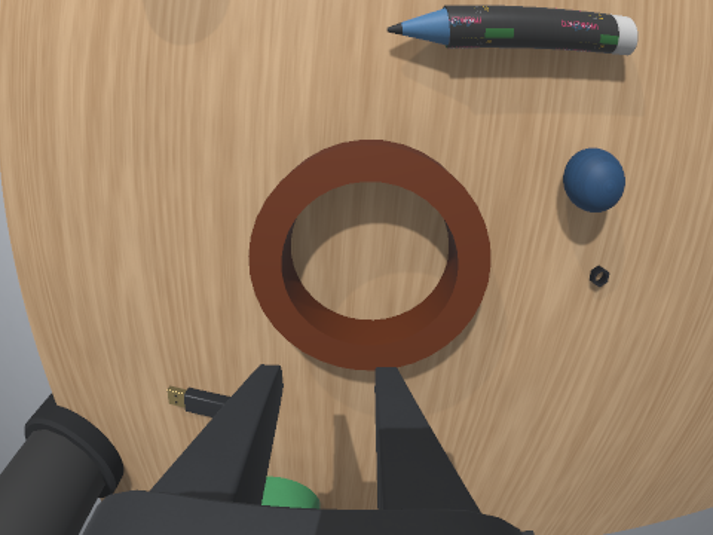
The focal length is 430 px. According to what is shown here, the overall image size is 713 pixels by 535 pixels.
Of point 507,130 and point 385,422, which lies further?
point 507,130

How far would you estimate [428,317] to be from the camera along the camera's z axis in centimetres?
19.5

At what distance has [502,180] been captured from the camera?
187 millimetres

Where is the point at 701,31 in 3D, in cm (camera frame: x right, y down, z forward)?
(18.2, -12.5, 14.7)

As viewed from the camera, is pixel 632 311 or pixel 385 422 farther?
pixel 632 311

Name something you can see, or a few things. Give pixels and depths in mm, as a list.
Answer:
- plug [196, 400]: 232 mm
- nut [594, 275]: 198 mm
- ball [594, 180]: 157 mm
- marker [523, 28]: 143 mm

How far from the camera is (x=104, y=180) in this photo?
0.628 feet

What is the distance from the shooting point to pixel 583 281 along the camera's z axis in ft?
0.672

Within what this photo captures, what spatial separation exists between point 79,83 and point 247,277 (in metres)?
0.137

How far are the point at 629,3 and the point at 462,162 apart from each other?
121mm

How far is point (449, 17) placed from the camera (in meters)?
0.144

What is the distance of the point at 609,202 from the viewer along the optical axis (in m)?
0.160

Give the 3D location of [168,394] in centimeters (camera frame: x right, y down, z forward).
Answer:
(-11.5, 7.7, 23.5)

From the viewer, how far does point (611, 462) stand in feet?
0.861

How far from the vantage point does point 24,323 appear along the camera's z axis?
3.206 ft

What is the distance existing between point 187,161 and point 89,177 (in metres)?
0.061

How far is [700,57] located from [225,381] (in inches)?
12.81
